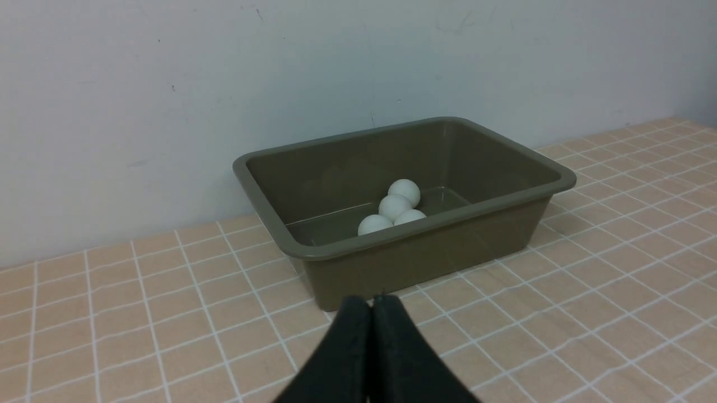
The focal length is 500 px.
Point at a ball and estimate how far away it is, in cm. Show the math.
Position in the image: (404, 188)
Endpoints: (393, 183), (419, 198)
Span in the image = sqrt((419 - 393)^2 + (198 - 183)^2) = 30 px
True span: about 3.7 cm
Distance from the camera = focal length * true span / span in the image = 500 * 3.7 / 30 = 61.7 cm
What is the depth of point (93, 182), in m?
0.547
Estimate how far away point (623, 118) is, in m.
0.859
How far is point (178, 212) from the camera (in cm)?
60.3
